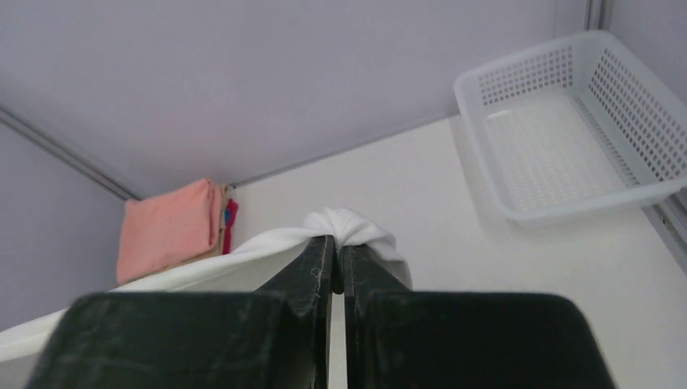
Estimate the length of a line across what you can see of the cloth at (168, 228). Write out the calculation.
Real size ≈ 24.4 cm
Endpoints: (119, 243), (221, 214)
Size in the image = √((221 - 119)² + (243 - 214)²) = 106 px
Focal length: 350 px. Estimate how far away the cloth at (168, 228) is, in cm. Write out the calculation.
Distance = focal length × real size / size in the image = 350 × 24.4 / 106 = 80.6 cm
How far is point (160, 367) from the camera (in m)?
0.030
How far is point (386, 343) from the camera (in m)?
0.031
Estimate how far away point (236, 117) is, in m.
0.810
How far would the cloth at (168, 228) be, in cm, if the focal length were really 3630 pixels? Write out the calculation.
Distance = focal length × real size / size in the image = 3630 × 24.4 / 106 = 835.6 cm
